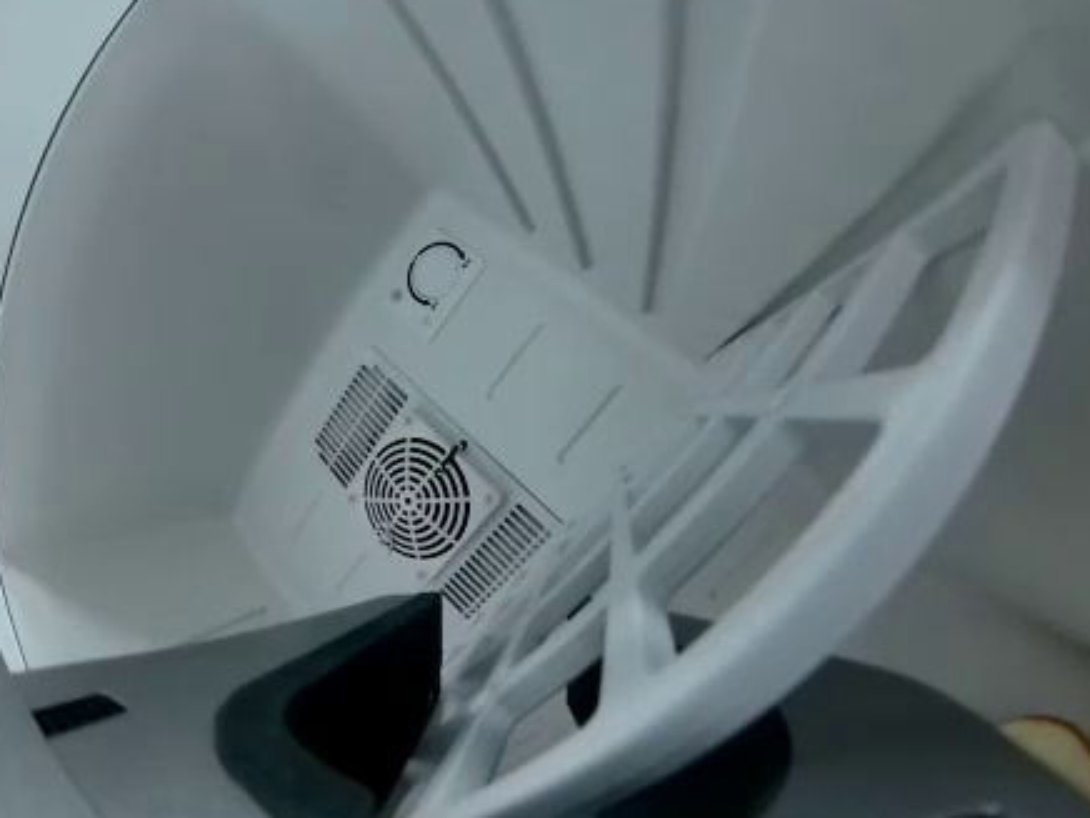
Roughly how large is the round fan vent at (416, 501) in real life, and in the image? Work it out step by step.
Actual span ≈ 7.9 cm
Edges: (416, 439), (416, 559)
Span in the image = 559 − 439 = 120 px
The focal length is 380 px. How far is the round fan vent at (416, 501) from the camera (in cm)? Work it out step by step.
Distance = focal length × actual span / span in the image = 380 × 7.9 / 120 = 25.0 cm
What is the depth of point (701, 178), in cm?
7.0
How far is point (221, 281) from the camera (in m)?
0.176
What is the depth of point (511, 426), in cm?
22.4
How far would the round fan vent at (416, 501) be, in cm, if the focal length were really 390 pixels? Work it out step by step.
Distance = focal length × actual span / span in the image = 390 × 7.9 / 120 = 25.7 cm
